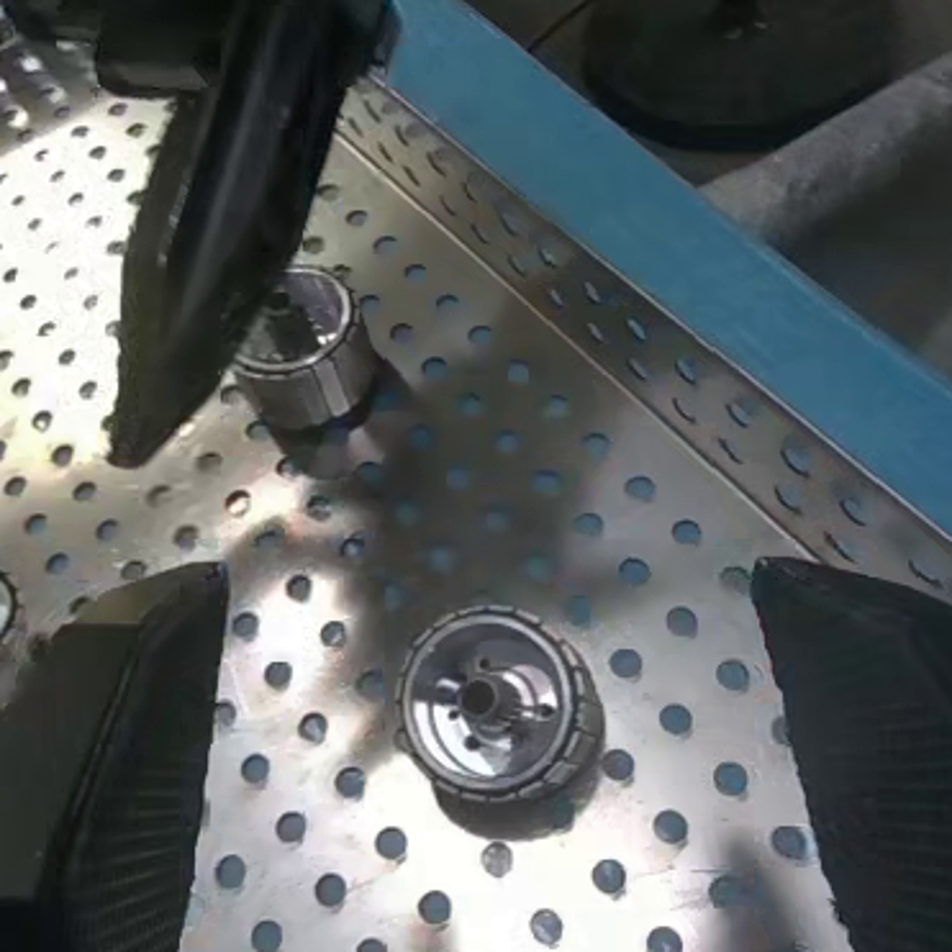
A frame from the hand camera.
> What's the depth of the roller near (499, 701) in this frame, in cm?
20.2 cm
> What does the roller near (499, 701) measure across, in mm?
38 mm
